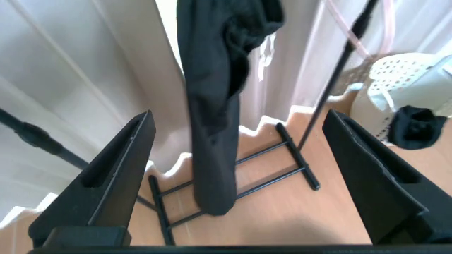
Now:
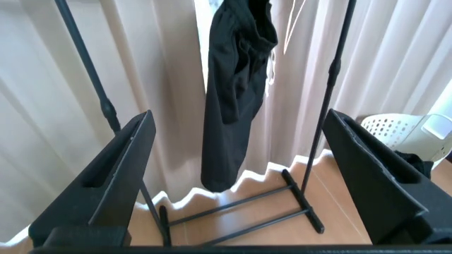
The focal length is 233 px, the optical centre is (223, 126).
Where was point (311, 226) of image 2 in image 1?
[306, 183]
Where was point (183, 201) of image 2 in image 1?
[173, 169]
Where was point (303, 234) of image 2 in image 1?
[298, 193]
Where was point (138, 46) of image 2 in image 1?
[57, 15]
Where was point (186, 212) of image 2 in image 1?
[177, 179]
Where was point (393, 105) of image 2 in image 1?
[408, 41]
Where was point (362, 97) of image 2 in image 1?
[377, 38]
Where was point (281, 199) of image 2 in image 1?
[276, 156]
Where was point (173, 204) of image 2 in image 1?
[163, 174]
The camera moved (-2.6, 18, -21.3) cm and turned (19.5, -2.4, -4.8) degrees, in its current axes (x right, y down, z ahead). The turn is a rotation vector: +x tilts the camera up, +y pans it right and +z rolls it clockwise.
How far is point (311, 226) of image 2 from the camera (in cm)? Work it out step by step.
Same point in image 1: (306, 183)
Lens distortion: small
Corrected for the turn = (306, 183) rotated by (-19.5, 2.4, 4.8) degrees = (323, 290)
Disparity in y = 290 - 226 = 64 px
Pixels from centre = 290 - 126 = 164 px
Depth = (focal length · move down - pixels from centre · move ahead) / disparity = (233 · 18 - 164 · (-21.3)) / 64 = (4194 - (-3493.2)) / 64 = 7687.2 / 64 = 120.1 cm
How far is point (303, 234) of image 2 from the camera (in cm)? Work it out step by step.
Same point in image 1: (298, 193)
Lens distortion: small
Corrected for the turn = (298, 193) rotated by (-19.5, 2.4, 4.8) degrees = (313, 303)
Disparity in y = 303 - 234 = 69 px
Pixels from centre = 303 - 126 = 177 px
Depth = (focal length · move down - pixels from centre · move ahead) / disparity = (233 · 18 - 177 · (-21.3)) / 69 = (4194 - (-3770.1)) / 69 = 7964.1 / 69 = 115.4 cm
